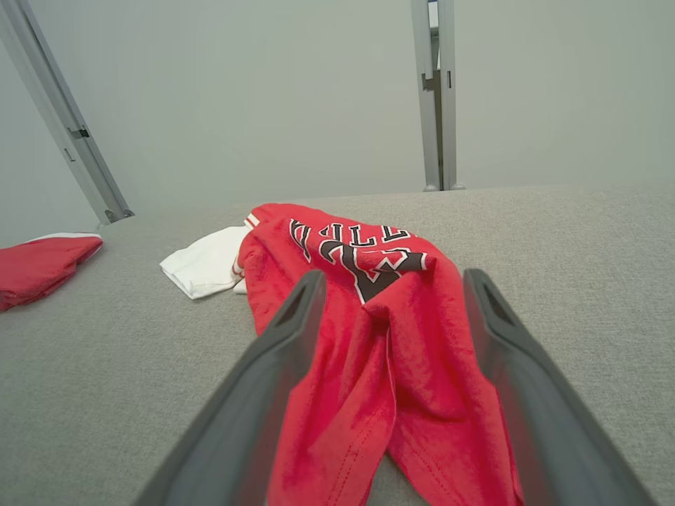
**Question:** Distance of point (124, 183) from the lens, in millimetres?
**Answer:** I'd estimate 1173 millimetres.

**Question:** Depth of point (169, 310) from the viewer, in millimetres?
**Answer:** Its depth is about 366 millimetres.

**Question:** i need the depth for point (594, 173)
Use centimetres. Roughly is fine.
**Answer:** 74 centimetres, roughly.

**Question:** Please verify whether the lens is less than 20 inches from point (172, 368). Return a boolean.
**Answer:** True

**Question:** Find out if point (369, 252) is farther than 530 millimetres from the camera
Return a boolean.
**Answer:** False

